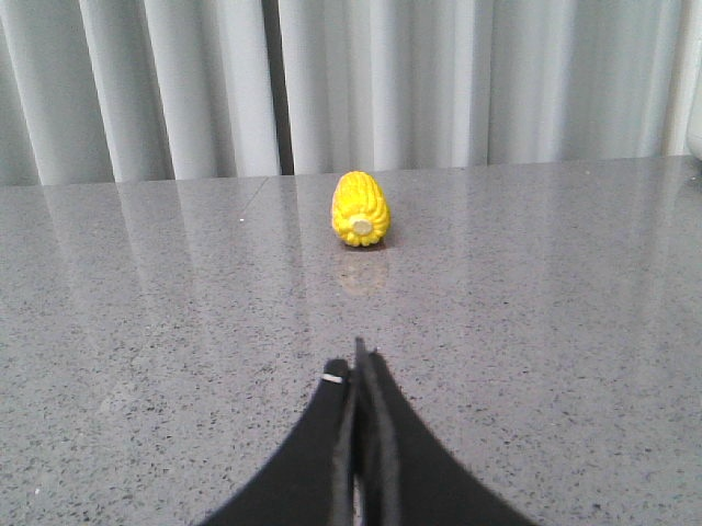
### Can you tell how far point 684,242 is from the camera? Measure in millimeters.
453 mm.

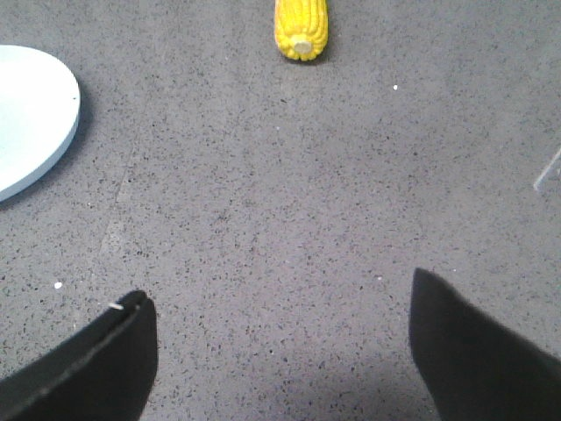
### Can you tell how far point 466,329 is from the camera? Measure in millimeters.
88 mm.

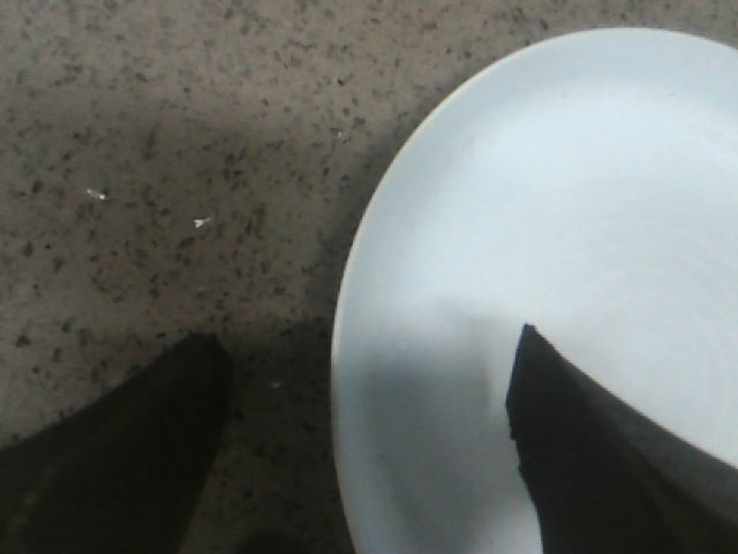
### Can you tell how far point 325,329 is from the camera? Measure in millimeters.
139 mm.

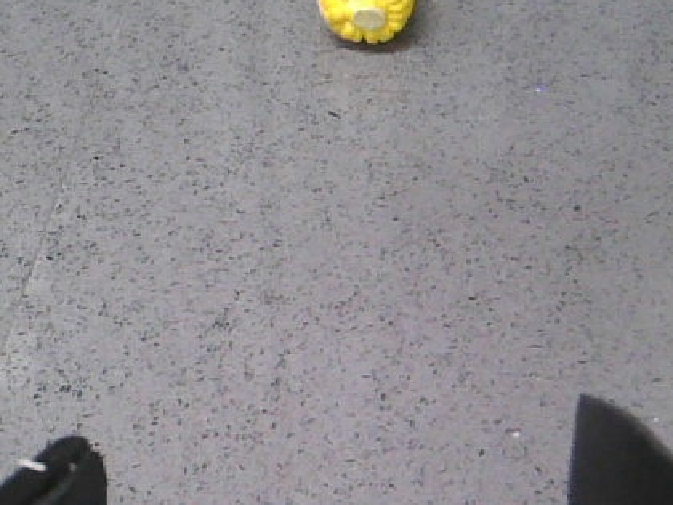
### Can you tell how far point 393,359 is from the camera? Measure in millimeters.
311 mm.

